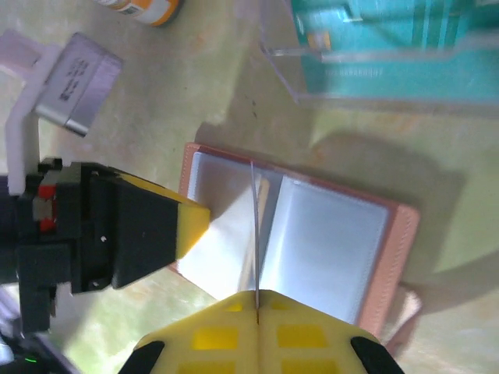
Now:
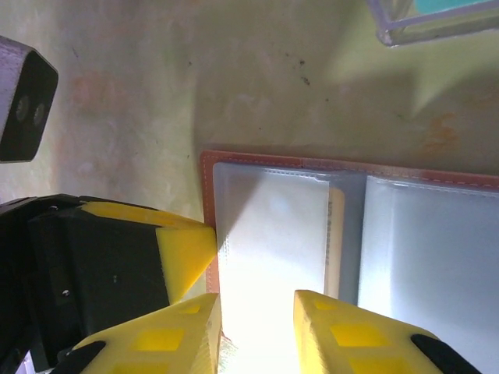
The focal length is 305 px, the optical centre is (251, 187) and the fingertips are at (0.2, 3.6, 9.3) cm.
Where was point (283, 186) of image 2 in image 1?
[235, 173]
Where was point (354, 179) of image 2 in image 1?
[274, 176]
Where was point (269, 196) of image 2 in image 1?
[226, 179]
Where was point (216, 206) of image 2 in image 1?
[189, 183]
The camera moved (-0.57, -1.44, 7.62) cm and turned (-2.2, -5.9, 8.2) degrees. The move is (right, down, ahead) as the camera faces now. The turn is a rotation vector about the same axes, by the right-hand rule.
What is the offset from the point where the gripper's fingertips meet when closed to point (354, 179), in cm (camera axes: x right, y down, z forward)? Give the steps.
Match in image 1: (274, 176)
Lens distortion: small
With the camera's turn undone = (274, 176) rotated by (2.2, 5.9, -8.2) degrees = (303, 159)
Disparity in x = 303 - 354 = -51 px
Pixels from centre = 303 - 251 = 52 px
Depth = (focal length * move right - pixels from centre * move ahead) / disparity = (305 * (-0.57) - 52 * 7.62) / (-51) = (-173.85 - 396.24) / (-51) = -570.09 / (-51) = 11.2 cm
Right of the camera = (x - centre x) * depth / focal length = (354 - 251) * 11.2 / 305 = 3.8 cm
Down from the camera = (y - centre y) * depth / focal length = (179 - 187) * 11.2 / 305 = -0.3 cm
From the fingertips = (right, down, depth) - fingertips = (3.8, -0.3, 11.2) - (0.2, 3.6, 9.3) = (3.6, -3.9, 1.9) cm
Would the fingertips close on that exact spot? no
